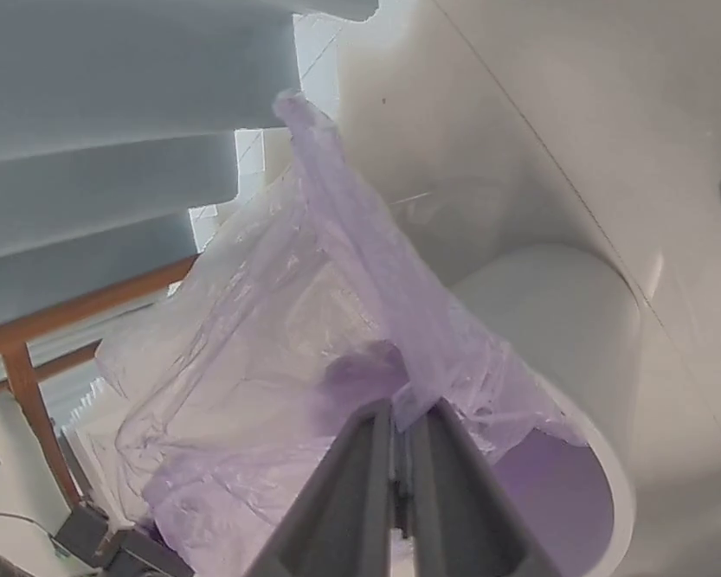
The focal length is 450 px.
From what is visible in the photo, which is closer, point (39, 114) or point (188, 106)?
point (39, 114)

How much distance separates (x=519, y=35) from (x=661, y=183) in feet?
0.620

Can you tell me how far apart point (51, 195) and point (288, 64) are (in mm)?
311

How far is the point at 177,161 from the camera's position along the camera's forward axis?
559 mm

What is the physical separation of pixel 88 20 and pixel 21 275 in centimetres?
42.5

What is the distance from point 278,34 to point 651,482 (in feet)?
2.139

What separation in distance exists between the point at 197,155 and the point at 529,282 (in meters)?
0.465

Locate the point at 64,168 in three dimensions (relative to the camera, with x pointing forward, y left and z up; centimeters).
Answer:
(44.5, 33.6, 11.8)

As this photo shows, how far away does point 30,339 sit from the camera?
42.4cm

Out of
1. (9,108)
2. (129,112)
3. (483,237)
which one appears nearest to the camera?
(9,108)

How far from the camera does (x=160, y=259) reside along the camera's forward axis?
73.4 centimetres

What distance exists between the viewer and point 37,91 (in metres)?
0.289

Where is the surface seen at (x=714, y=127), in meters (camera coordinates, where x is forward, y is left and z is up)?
(0.281, -0.288, 0.117)

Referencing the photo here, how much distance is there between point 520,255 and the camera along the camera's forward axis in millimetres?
402

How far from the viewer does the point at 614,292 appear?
0.349 metres

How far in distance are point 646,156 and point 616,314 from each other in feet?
0.465

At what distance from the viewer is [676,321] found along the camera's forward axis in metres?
0.365

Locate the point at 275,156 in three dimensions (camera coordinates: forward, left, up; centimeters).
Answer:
(62.8, 12.6, 18.8)

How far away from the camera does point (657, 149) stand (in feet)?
1.051

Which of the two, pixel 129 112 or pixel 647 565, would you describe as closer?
pixel 129 112

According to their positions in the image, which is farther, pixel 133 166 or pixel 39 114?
pixel 133 166

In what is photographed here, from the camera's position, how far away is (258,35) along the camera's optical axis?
42.6cm

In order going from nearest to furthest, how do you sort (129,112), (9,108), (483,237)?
(9,108) → (129,112) → (483,237)
